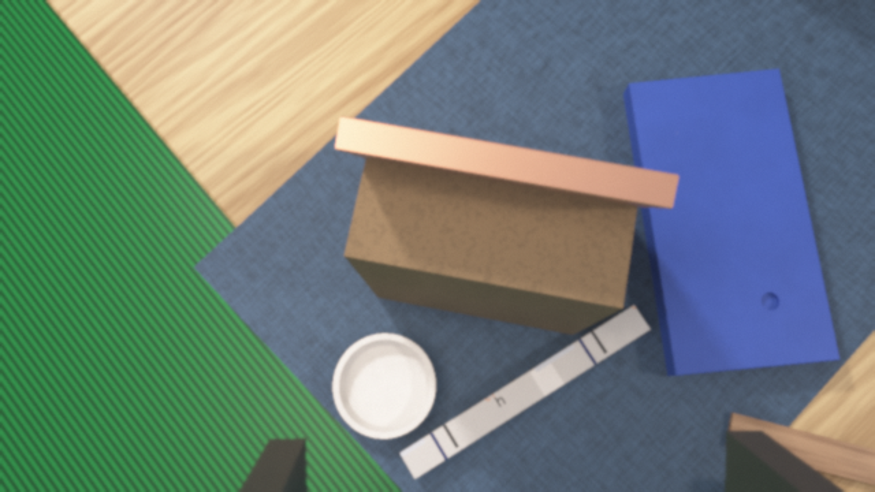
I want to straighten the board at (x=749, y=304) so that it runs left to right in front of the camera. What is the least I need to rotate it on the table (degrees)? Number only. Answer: 85
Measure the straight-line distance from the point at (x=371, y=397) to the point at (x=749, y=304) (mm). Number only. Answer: 243
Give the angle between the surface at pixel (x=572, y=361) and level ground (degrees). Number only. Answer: 0
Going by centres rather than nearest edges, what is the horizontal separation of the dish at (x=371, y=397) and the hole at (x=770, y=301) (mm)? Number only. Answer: 245
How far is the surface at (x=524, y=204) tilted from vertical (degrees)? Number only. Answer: 90
